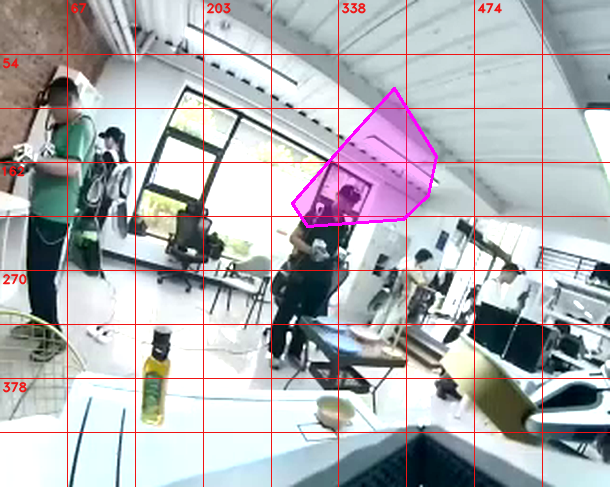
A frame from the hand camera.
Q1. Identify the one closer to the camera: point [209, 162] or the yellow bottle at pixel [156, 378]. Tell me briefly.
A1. Should be the yellow bottle at pixel [156, 378].

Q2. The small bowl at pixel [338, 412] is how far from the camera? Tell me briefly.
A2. Maybe 2.4 ft.

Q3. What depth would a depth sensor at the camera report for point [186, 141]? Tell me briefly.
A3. Approximately 14.4 ft.

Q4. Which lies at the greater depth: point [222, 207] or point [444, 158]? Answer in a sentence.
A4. Point [222, 207] is more distant.

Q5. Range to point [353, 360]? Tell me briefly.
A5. About 5.3 ft from the camera.

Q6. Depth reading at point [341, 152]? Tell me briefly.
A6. About 15.3 ft.

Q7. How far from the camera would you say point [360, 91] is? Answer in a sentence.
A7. The depth is 9.2 ft.

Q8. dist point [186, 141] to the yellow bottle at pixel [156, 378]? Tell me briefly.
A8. Somewhere around 14.6 ft.

